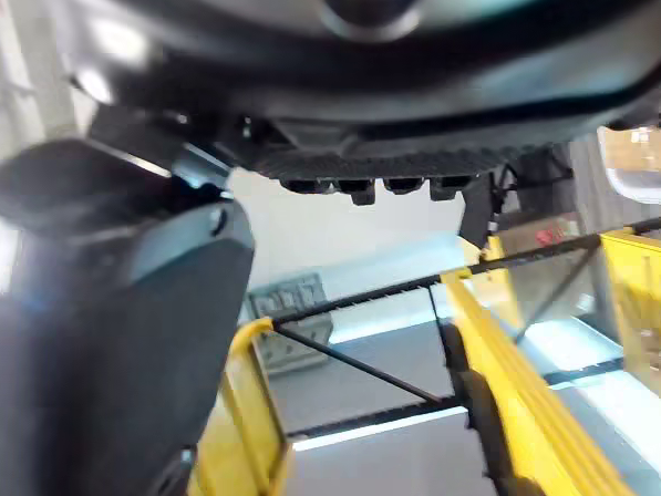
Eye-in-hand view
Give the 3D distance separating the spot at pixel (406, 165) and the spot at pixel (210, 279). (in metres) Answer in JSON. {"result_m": 0.049}
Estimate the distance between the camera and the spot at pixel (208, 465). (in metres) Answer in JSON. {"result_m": 0.672}
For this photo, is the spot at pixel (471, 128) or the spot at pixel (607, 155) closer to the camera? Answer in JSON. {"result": "spot at pixel (471, 128)"}
